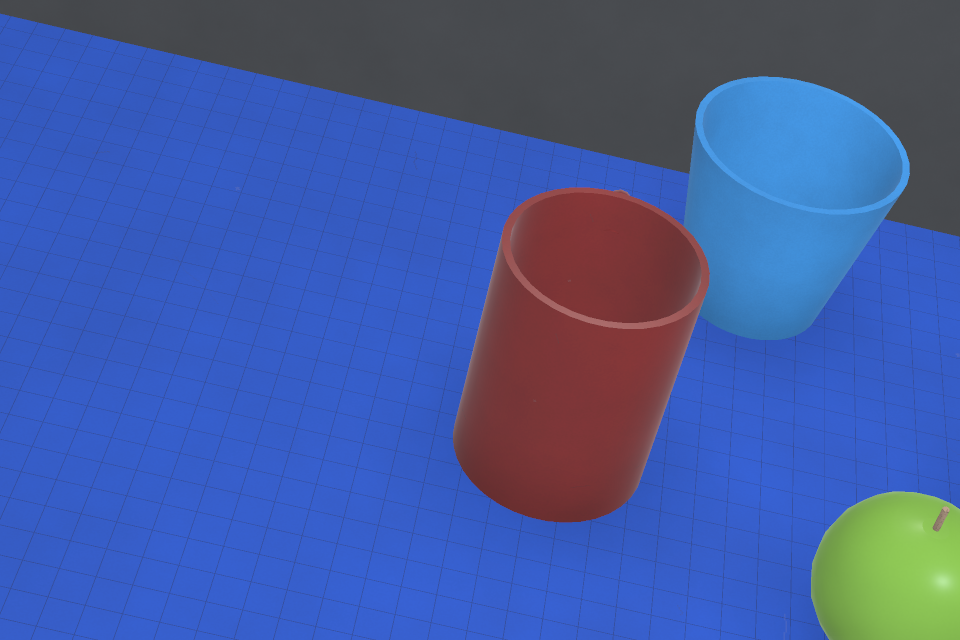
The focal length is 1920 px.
Input: What size is the mug @ x=570, y=373 along its longest edge?
Output: 0.125 m.
Input: Which one is more in the foreground, the mug @ x=570, y=373 or the cup @ x=793, y=162?
Output: The mug.
Input: I need the width of the mug @ x=570, y=373.
Output: 0.073 m.
